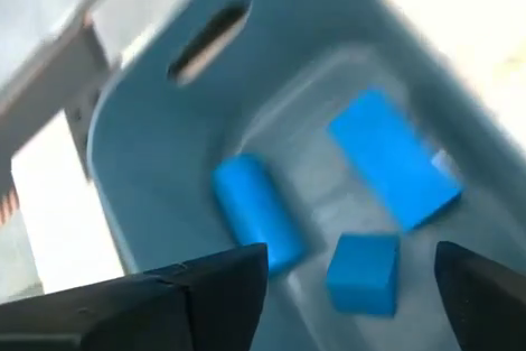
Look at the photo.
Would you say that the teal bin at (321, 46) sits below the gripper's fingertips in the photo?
No.
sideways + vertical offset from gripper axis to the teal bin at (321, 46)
Jog 8 mm to the left and 65 mm up.
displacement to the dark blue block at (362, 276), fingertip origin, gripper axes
Move 12 mm to the right, 43 mm down and 59 mm forward.
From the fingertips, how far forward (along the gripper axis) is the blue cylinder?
About 84 mm, forward only.
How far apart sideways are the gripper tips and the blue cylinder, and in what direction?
41 mm to the left or so.
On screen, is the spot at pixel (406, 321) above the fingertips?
No.
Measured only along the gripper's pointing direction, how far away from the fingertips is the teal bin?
Around 114 mm to go.
